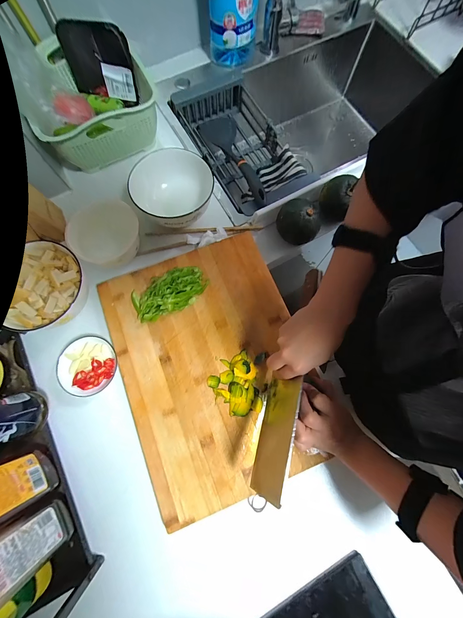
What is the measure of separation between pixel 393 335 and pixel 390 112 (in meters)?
1.013

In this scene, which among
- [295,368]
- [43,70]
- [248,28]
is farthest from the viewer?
[248,28]

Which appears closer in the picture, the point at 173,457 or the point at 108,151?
the point at 173,457

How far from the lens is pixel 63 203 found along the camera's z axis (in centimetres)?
53.6

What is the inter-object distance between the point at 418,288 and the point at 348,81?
81.9 centimetres

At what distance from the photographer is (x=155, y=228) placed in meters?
0.514

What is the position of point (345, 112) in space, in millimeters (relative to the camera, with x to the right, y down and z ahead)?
(373, -640, 839)

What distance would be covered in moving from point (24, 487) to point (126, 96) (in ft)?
2.377

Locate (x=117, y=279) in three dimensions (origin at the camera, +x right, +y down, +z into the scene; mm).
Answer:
(-210, -54, 473)

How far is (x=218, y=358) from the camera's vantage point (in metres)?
0.443

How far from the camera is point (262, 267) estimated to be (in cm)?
48.8

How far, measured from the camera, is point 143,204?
1.608 feet

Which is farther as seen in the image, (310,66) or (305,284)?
(305,284)

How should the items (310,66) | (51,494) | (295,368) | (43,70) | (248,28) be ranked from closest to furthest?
(295,368)
(51,494)
(43,70)
(248,28)
(310,66)

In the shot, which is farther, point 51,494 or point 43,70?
point 43,70

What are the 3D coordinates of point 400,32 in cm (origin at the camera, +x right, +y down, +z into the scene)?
(43.5, -71.0, 66.0)

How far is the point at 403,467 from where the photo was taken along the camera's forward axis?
32.6 centimetres

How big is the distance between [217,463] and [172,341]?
0.207 metres

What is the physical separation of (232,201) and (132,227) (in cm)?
22.9

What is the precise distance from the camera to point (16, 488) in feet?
1.040

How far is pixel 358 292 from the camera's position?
30.2 centimetres

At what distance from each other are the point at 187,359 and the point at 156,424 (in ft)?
0.362

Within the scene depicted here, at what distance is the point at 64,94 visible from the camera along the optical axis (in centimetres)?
48.4
